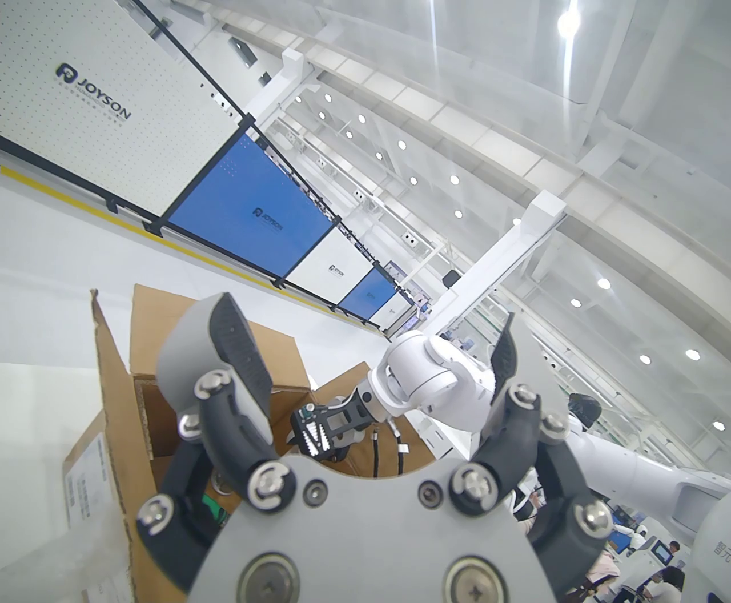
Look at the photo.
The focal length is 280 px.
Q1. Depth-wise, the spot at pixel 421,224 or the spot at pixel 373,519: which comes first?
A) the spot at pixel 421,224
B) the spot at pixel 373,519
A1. B

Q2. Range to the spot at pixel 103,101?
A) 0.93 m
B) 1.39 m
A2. B

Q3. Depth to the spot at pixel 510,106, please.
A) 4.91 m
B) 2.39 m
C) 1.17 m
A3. A

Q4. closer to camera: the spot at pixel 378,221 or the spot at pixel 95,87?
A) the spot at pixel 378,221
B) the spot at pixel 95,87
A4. B

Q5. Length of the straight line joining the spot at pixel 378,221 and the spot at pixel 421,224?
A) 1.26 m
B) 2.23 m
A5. A

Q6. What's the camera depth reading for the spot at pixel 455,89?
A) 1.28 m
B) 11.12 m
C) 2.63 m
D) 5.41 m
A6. D

